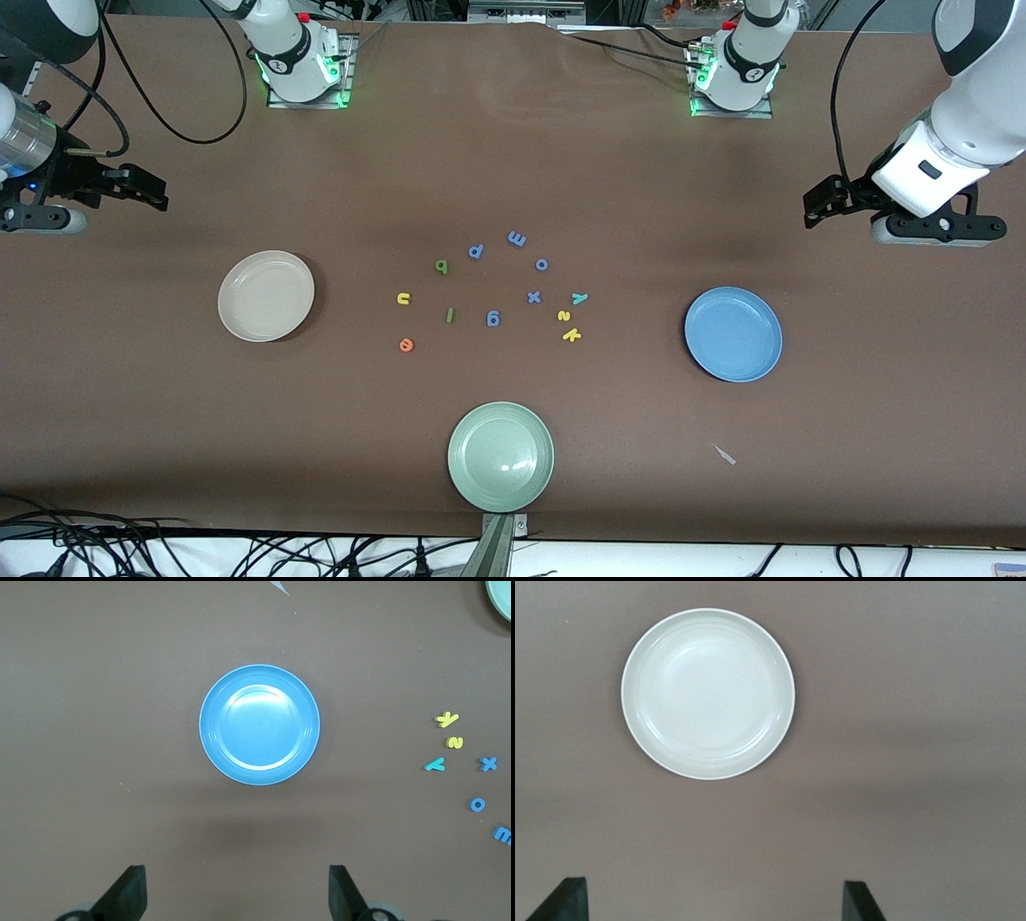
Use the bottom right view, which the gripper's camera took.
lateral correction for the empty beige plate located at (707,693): left 1.3 inches
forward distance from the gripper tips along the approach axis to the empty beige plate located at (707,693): 14.2 inches
